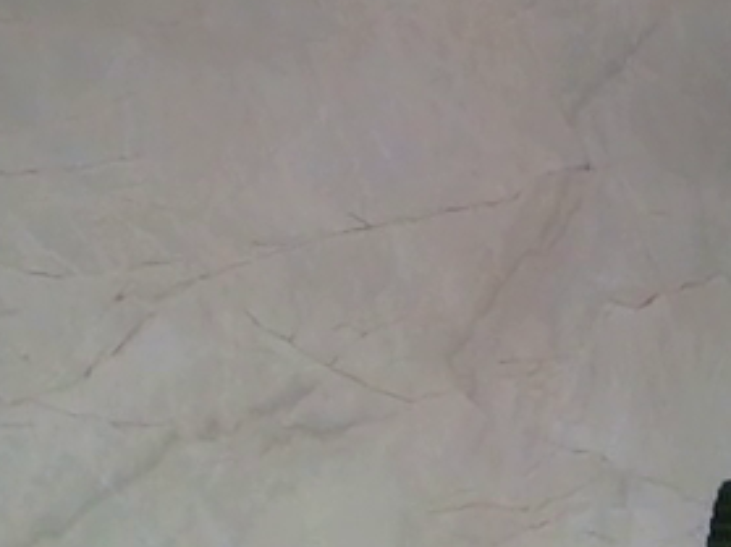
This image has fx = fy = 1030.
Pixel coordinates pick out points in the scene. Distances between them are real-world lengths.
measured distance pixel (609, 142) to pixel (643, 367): 7.8 centimeters
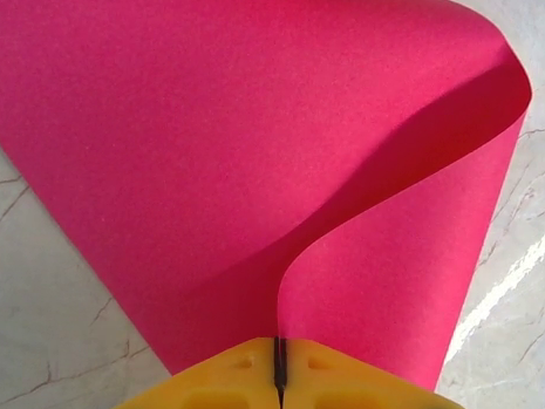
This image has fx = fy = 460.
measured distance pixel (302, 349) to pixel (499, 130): 7.8 centimeters
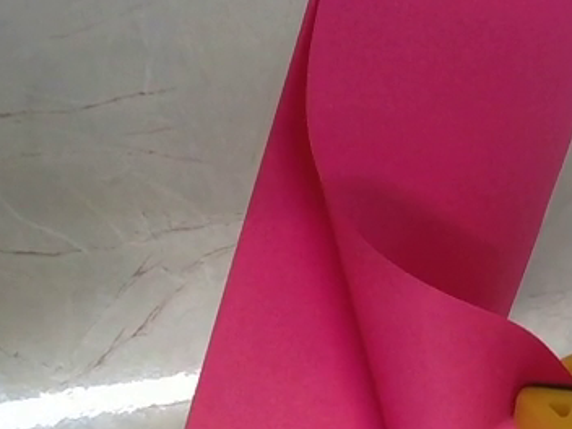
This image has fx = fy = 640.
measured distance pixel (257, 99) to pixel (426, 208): 5.5 centimeters
